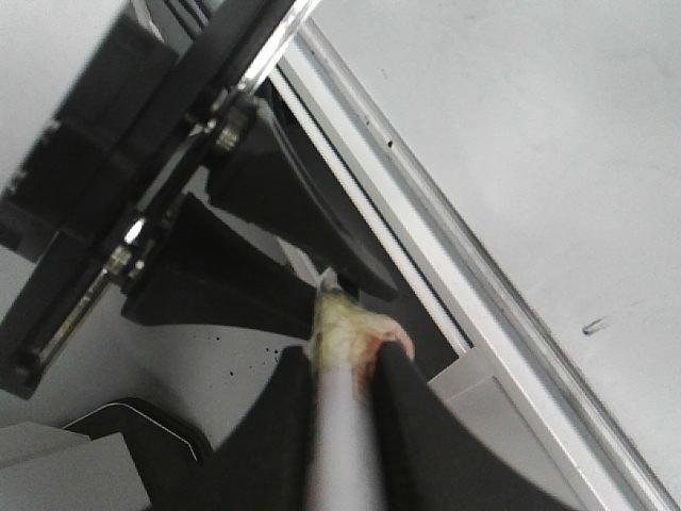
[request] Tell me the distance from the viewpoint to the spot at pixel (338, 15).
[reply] The spot at pixel (338, 15) sits about 0.287m away.
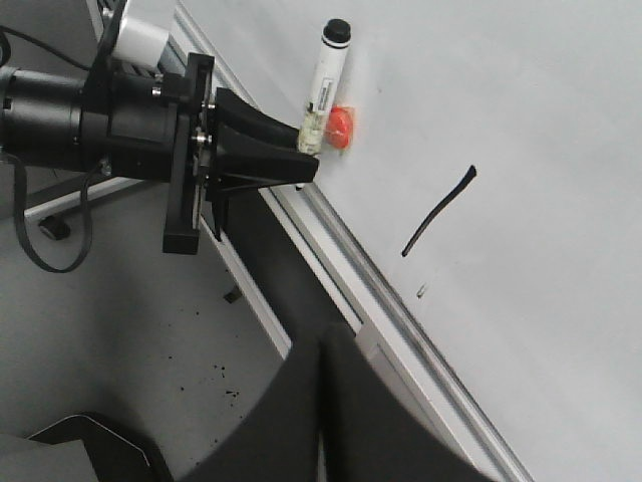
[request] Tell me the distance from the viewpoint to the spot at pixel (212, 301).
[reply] The spot at pixel (212, 301) sits about 1.220m away.
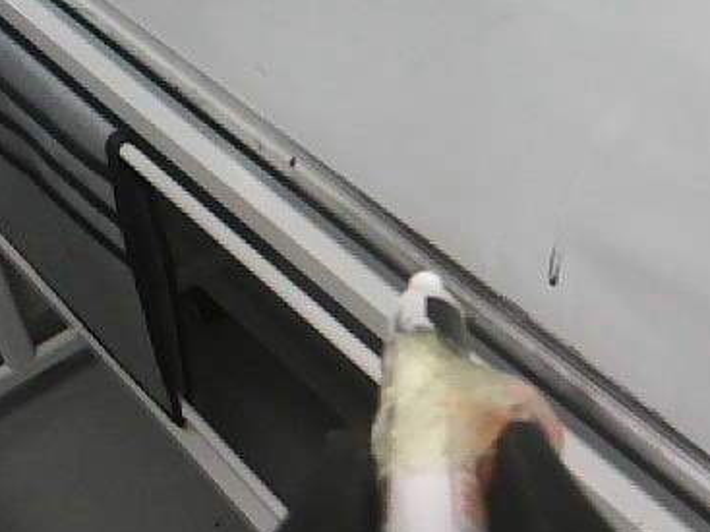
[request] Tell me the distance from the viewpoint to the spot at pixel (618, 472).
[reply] The spot at pixel (618, 472) sits about 0.341m away.
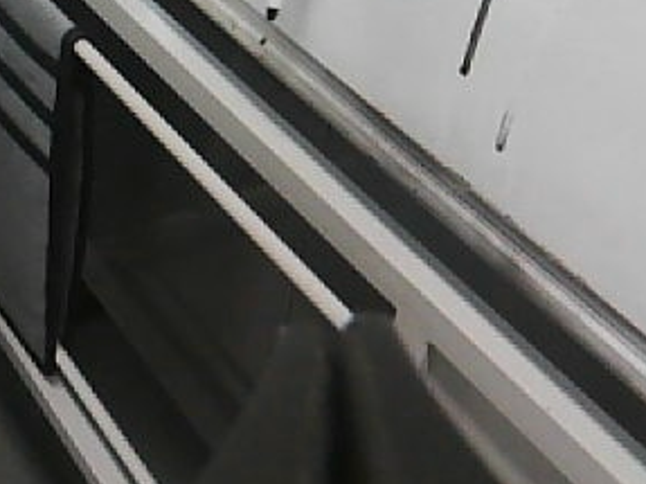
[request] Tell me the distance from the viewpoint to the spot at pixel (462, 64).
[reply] The spot at pixel (462, 64) sits about 0.388m away.
